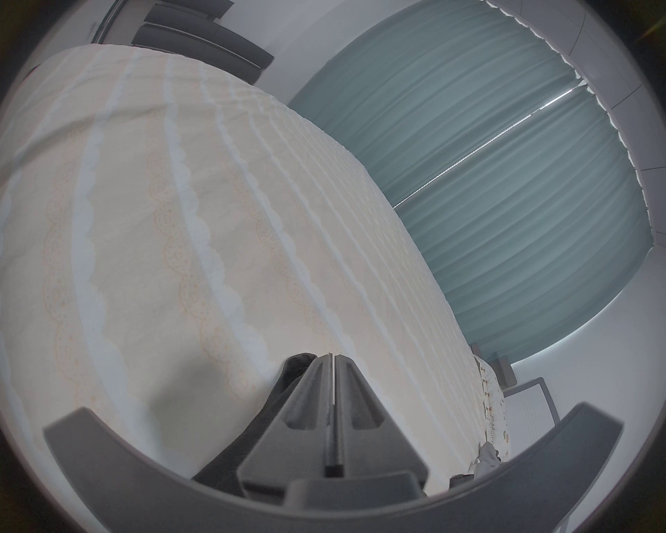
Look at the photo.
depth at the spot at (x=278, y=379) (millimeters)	103
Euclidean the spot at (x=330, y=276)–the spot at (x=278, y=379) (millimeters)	120
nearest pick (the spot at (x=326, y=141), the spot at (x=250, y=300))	spot at (x=250, y=300)
